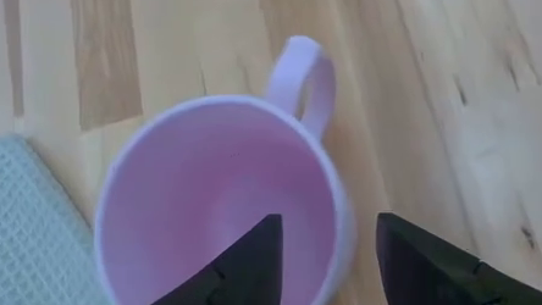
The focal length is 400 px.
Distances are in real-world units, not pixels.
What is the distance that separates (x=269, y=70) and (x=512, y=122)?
0.437 feet

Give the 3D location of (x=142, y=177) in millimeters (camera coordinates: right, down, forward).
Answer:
(-48, 9, 152)

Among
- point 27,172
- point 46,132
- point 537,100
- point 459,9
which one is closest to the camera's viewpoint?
point 537,100

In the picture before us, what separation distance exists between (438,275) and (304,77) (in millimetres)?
91

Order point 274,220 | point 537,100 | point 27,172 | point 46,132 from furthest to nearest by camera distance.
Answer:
point 46,132 > point 27,172 > point 537,100 > point 274,220

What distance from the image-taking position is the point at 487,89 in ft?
0.648

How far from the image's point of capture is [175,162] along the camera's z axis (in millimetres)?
160

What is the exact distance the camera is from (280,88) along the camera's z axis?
143 mm

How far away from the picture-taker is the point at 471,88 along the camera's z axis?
0.200 meters

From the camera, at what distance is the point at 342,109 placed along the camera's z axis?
217 mm

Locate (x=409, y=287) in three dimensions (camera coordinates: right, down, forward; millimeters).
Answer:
(29, 29, 82)

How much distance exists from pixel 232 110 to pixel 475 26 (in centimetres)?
14.9

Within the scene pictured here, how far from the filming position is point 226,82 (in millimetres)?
241

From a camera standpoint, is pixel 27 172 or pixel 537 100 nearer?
pixel 537 100

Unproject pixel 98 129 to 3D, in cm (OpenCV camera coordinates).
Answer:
(-11.0, -1.4, 25.9)

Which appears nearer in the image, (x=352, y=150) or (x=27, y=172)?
(x=352, y=150)

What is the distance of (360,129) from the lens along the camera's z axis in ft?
0.695

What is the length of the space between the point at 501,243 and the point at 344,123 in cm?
9.7

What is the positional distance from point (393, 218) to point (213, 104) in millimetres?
71

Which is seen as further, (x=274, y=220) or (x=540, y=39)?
(x=540, y=39)

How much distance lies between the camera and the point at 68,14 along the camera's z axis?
28.7 centimetres

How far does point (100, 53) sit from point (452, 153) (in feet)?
0.753

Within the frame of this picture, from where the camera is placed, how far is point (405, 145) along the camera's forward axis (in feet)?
0.666
